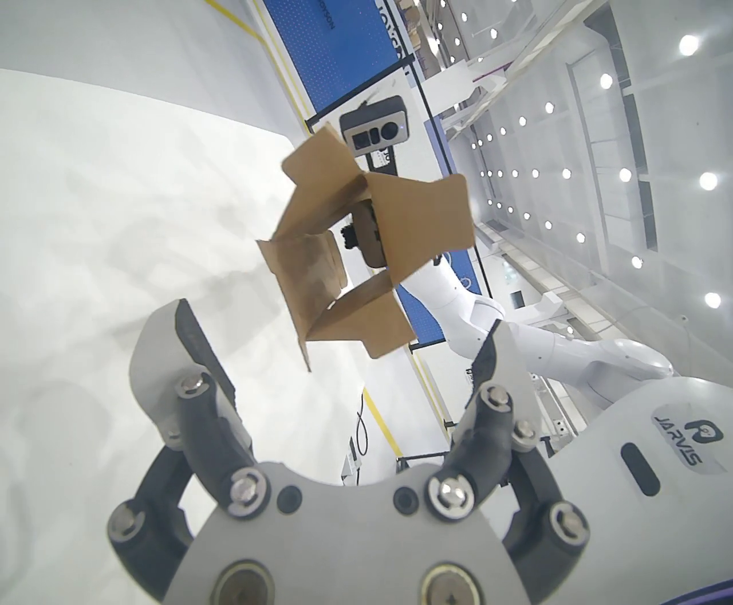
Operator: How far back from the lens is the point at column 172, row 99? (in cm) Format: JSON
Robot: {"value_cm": 116.5}
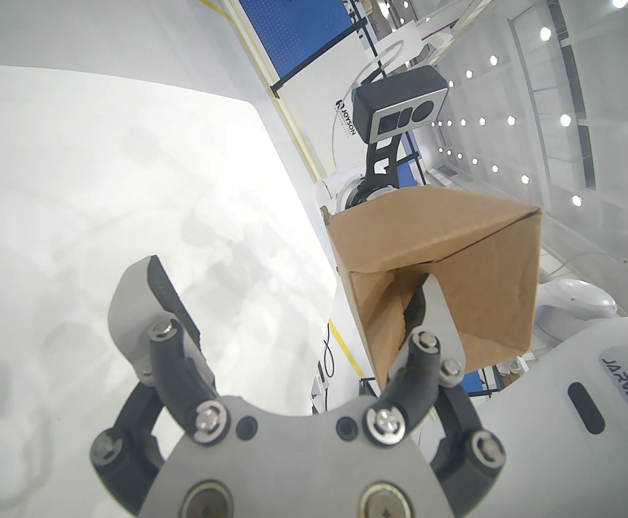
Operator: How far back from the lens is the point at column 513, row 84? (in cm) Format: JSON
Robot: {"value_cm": 383.4}
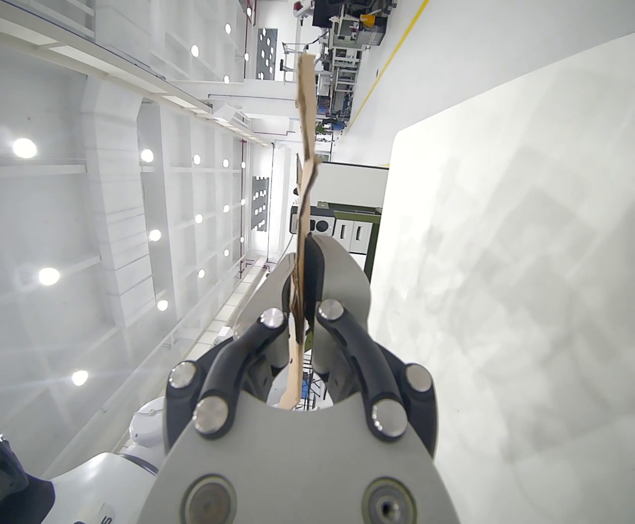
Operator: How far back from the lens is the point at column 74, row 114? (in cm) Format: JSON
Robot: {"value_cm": 323.7}
